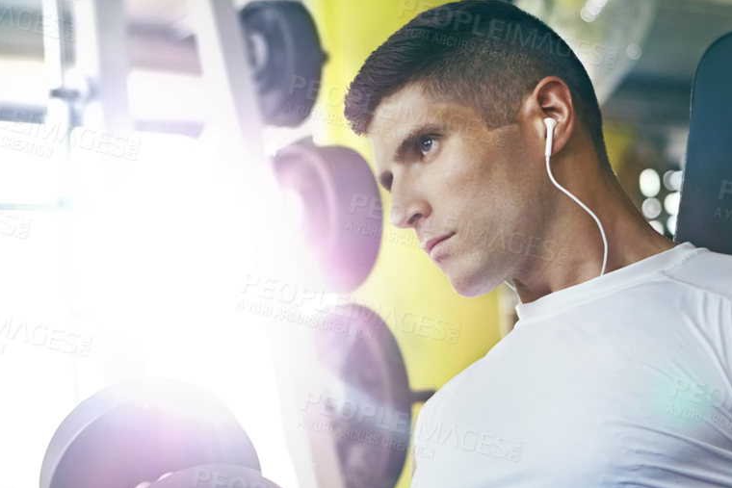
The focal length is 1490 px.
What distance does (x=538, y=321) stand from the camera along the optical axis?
1526mm

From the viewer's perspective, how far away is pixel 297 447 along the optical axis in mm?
2741

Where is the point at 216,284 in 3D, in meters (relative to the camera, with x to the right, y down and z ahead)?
(-0.53, 0.14, 5.25)

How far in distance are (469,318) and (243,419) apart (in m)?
3.06

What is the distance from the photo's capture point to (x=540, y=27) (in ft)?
5.36

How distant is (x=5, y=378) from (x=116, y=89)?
3905 mm

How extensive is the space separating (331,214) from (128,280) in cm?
47

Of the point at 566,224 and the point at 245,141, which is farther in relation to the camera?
the point at 245,141

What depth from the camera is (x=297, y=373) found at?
2.78 m

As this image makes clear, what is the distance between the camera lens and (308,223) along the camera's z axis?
3094 millimetres

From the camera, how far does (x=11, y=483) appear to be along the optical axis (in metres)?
6.62

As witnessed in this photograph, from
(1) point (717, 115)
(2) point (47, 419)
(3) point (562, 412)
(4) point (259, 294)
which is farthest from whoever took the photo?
(2) point (47, 419)

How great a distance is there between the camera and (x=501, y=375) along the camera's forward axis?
1525 mm

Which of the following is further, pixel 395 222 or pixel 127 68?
pixel 127 68

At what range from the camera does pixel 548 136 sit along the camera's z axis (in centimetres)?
157

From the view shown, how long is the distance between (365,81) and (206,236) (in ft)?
14.2

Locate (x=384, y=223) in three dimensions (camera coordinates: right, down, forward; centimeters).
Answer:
(4, -5, 348)

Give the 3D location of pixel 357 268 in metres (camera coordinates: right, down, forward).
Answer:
(-0.02, 0.05, 3.14)

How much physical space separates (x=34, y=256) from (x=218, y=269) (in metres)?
1.98

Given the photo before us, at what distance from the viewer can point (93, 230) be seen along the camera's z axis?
3.16 m

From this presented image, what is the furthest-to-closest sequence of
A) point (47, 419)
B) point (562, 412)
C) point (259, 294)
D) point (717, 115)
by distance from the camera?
1. point (47, 419)
2. point (259, 294)
3. point (717, 115)
4. point (562, 412)

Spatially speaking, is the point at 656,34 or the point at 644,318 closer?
the point at 644,318

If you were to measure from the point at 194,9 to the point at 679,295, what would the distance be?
1715 mm
